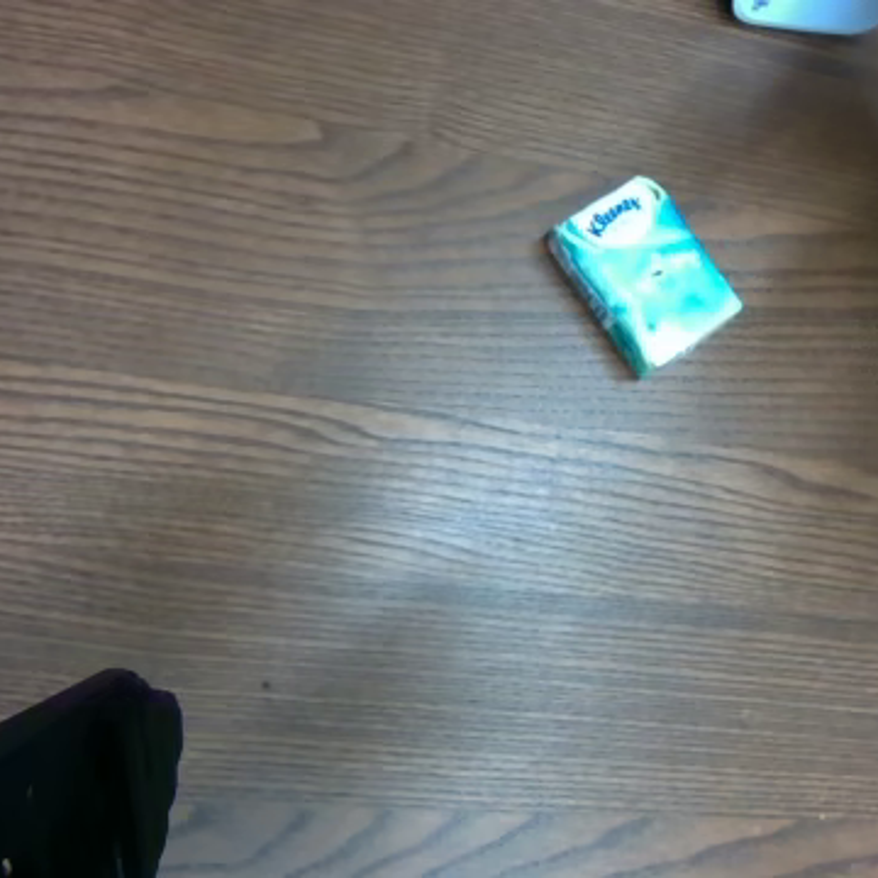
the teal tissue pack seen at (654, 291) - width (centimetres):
5.6
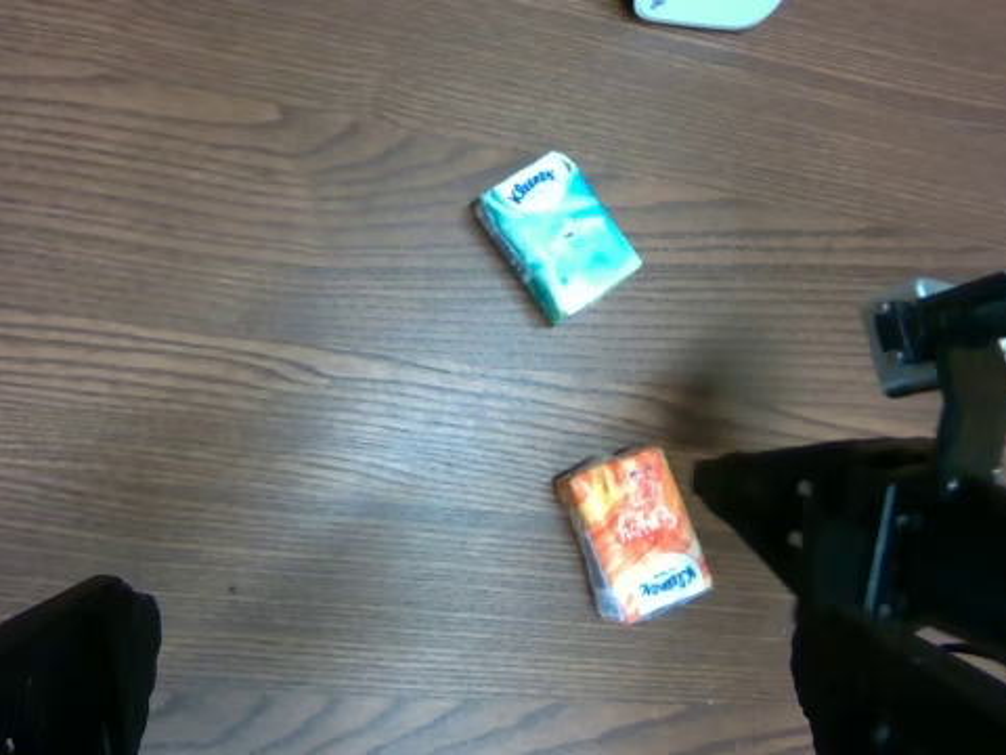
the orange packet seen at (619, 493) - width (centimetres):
5.4
